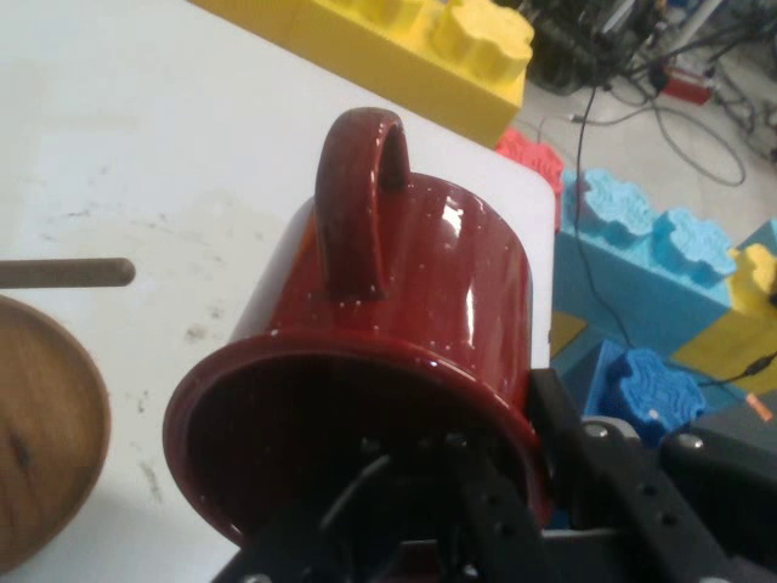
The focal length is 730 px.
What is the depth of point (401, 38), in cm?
90.5
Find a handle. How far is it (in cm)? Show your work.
Location: (362, 164)
Edge pixels: (338, 299), (376, 108)
Apparent span = √((376 - 338)² + (299 - 108)²) = 195 px
Actual span ≈ 4.0 cm
Depth = focal length × actual span / apparent span = 730 × 4.0 / 195 = 15.0 cm
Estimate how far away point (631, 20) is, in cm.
204.4
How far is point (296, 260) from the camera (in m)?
0.163
